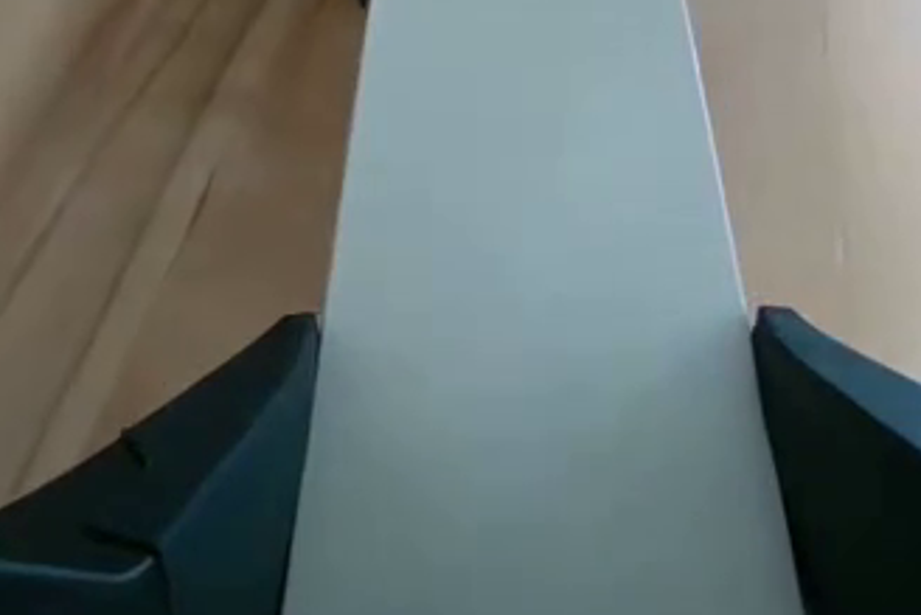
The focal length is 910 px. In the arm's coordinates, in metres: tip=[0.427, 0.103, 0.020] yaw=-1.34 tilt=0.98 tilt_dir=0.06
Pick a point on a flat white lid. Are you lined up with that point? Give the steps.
Flat white lid: pixel (532, 270)
Going straight down, the gripper lands at: (563, 369)
Gap right in the image ≈ -0.008 m
Gap up in the image ≈ 0.007 m
Image right, in the arm's axes = (cos(yaw), sin(yaw)) = (cos(-1.34), sin(-1.34)) = (0.229, -0.973)
Image up, in the arm's axes = (-sin(yaw), cos(yaw)) = (0.973, 0.229)
Move = gap right · image right + gap up · image up = -0.008 · (0.229, -0.973) + 0.007 · (0.973, 0.229) = (0.005, 0.009) m
New position = tip + move = (0.427, 0.103) + (0.005, 0.009) = (0.432, 0.112) m
Length of the move = √(0.005² + 0.009²) = 0.010 m
Lined up (within 0.02 m)? 0.010 < 0.02, so yes
